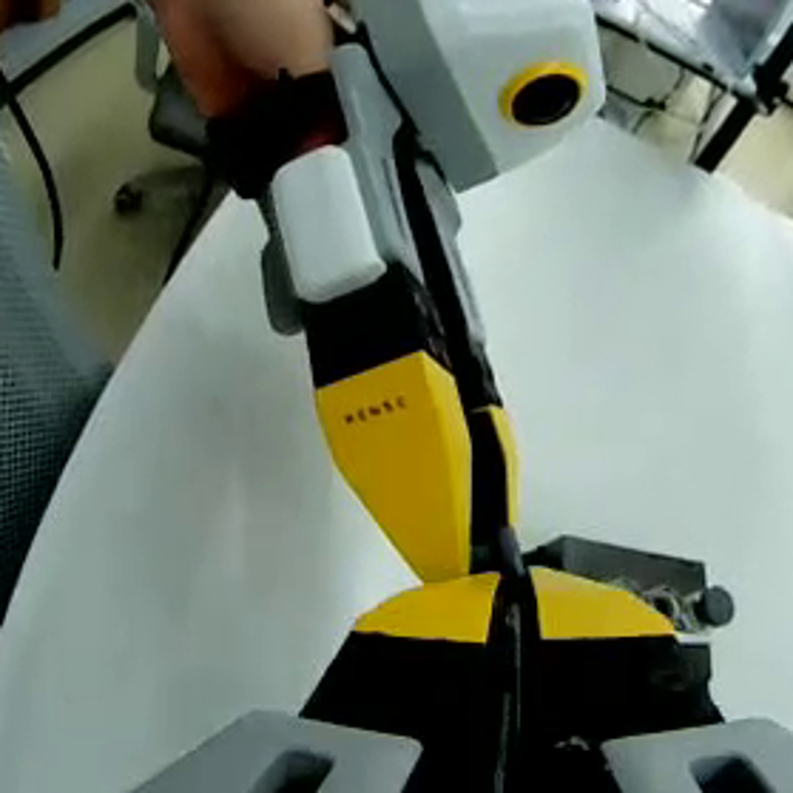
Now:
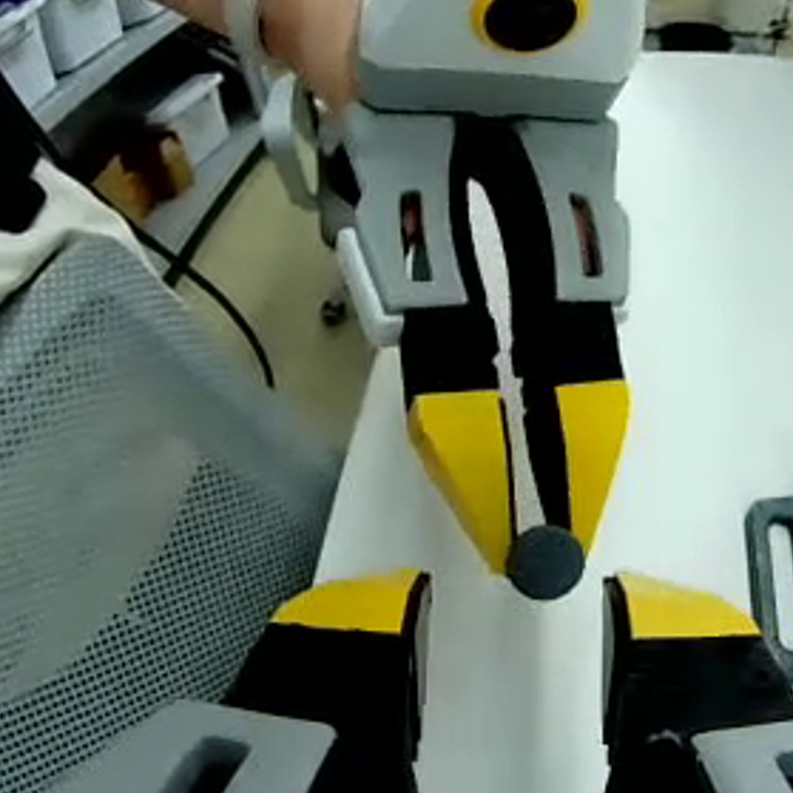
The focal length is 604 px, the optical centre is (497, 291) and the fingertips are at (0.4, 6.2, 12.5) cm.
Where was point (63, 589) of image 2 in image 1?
out of view
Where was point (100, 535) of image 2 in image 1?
out of view
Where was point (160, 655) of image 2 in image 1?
out of view
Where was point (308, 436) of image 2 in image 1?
[74, 332]
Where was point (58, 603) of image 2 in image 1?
out of view
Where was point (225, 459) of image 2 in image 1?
out of view
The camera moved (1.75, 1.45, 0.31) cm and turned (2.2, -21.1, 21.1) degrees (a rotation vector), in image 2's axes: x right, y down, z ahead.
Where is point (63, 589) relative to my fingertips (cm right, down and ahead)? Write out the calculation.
Same point in image 1: out of view, so can't triangulate
Depth by eye ≈ 17.1 cm
Right of the camera ≈ -17.2 cm
Down from the camera ≈ 11.8 cm
Offset = (right, down, depth) − fingertips = (-17.2, 11.8, 17.1) − (0.4, 6.2, 12.5) = (-17.6, 5.6, 4.6) cm
Between the fingers? no
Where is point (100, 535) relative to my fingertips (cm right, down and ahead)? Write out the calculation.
Same point in image 1: out of view, so can't triangulate
Depth by eye ≈ 19.2 cm
Right of the camera ≈ -16.2 cm
Down from the camera ≈ 10.0 cm
Offset = (right, down, depth) − fingertips = (-16.2, 10.0, 19.2) − (0.4, 6.2, 12.5) = (-16.6, 3.8, 6.7) cm
Between the fingers? no
